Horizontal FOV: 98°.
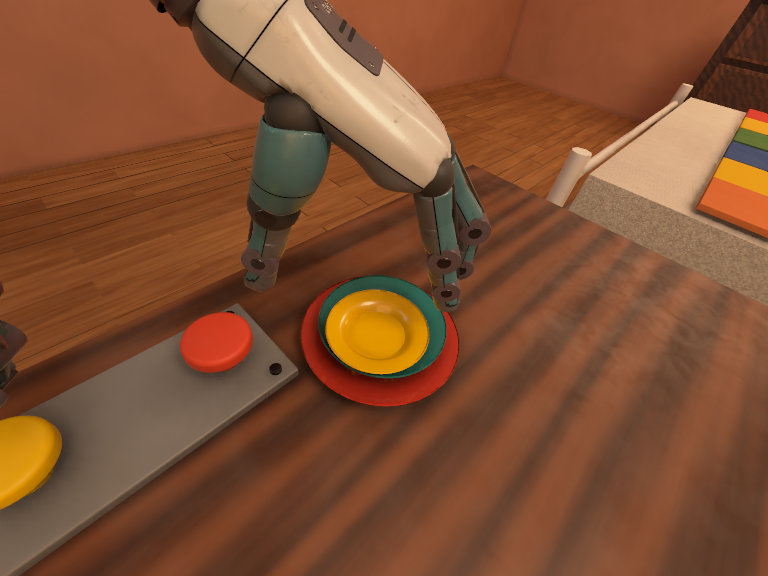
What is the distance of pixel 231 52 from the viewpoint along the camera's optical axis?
0.451 ft

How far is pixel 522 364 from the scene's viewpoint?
0.330 meters

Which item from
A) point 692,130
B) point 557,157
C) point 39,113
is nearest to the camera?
point 692,130

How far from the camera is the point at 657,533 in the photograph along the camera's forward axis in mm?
240

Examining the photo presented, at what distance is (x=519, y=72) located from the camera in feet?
13.805

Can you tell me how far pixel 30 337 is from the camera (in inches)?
42.63

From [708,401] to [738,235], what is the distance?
833 millimetres

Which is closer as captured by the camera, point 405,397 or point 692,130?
point 405,397

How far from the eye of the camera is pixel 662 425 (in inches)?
11.84

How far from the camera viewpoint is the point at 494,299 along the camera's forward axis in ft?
1.276

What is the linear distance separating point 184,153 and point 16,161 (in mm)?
734

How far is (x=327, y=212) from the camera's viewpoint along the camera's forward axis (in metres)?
1.766

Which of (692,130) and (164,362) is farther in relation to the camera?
(692,130)

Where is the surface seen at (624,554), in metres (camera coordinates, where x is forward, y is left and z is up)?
(0.229, -0.164, -0.182)

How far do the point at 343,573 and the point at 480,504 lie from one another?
0.335 feet

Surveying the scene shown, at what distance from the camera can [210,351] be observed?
0.253 m

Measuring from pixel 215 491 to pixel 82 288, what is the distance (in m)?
1.431

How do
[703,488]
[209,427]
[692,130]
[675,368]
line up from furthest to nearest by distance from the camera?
[692,130]
[675,368]
[703,488]
[209,427]

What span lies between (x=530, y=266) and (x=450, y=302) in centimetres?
24.3

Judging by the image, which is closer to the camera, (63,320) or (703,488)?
(703,488)

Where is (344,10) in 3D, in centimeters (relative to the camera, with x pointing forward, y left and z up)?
(240.4, 28.3, 198.6)

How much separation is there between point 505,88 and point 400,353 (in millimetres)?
4648

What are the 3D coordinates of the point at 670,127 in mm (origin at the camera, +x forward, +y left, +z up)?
(1475, -1258, 705)
